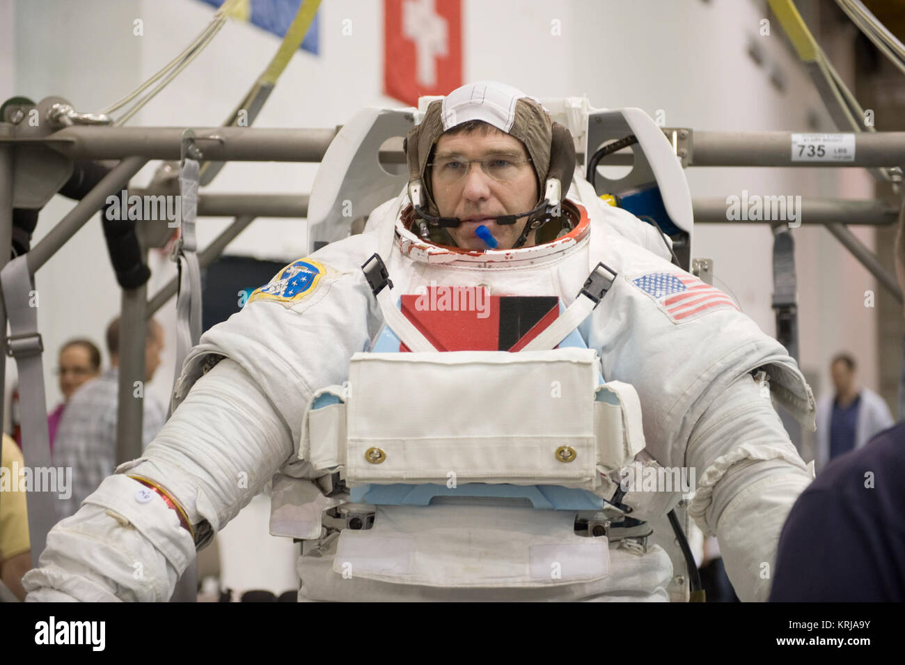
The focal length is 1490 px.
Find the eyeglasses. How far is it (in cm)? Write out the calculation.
Pixel: (487, 166)
Opposite edges: (428, 166), (530, 160)
Span in pixels = √((530 - 428)² + (166 - 160)²) = 102 px
Actual span ≈ 14.4 cm
Distance from the camera = focal length · actual span / span in pixels = 1490 · 14.4 / 102 = 210.4 cm
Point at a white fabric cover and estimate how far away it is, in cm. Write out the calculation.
Pixel: (471, 546)
Opposite edges: (338, 544), (607, 549)
Span in pixels = √((607 - 338)² + (549 - 544)²) = 269 px
Actual span ≈ 33.1 cm
Distance from the camera = focal length · actual span / span in pixels = 1490 · 33.1 / 269 = 183.3 cm
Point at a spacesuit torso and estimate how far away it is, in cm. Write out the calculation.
Pixel: (495, 530)
Opposite edges: (178, 399), (798, 372)
Span in pixels = √((798 - 178)² + (399 - 372)²) = 621 px
Actual span ≈ 80.0 cm
Distance from the camera = focal length · actual span / span in pixels = 1490 · 80.0 / 621 = 191.9 cm
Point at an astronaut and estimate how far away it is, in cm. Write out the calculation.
Pixel: (484, 533)
Opposite edges: (50, 533), (761, 332)
Span in pixels = √((761 - 50)² + (533 - 332)²) = 739 px
Actual span ≈ 93.7 cm
Distance from the camera = focal length · actual span / span in pixels = 1490 · 93.7 / 739 = 188.9 cm
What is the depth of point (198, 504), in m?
1.81
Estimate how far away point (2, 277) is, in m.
2.26
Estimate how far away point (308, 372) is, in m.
1.92
